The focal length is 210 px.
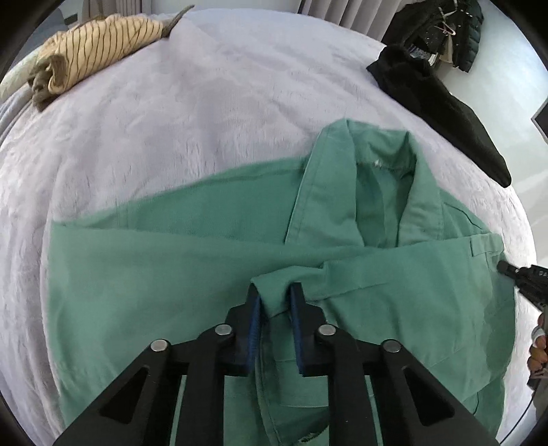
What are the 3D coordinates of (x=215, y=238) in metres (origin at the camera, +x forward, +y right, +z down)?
(0.128, -0.036, 0.003)

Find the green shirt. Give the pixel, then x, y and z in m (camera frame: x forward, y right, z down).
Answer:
(137, 292), at (0.107, -0.083, 0.036)

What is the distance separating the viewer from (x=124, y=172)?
14.3 centimetres

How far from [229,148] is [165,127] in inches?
2.96

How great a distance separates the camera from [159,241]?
11.8 cm

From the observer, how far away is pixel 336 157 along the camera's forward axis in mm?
161

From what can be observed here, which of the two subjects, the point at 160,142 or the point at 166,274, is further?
the point at 160,142

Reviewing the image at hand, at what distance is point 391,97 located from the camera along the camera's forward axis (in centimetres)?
26.2

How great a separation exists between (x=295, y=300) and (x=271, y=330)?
0.083ft

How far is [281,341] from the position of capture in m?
0.106

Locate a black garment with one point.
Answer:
[445, 103]

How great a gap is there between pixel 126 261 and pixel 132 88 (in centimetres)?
25.6

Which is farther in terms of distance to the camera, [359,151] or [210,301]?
[359,151]

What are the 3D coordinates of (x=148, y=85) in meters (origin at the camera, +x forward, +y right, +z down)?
(0.195, -0.170, -0.199)

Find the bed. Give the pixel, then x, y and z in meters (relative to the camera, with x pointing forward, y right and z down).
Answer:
[212, 113], at (0.179, -0.060, -0.117)

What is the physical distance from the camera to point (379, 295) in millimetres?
118

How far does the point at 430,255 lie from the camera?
0.134 m

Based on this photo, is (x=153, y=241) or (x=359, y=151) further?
(x=359, y=151)

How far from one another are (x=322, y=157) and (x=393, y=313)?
0.415 ft

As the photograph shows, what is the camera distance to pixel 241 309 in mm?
94
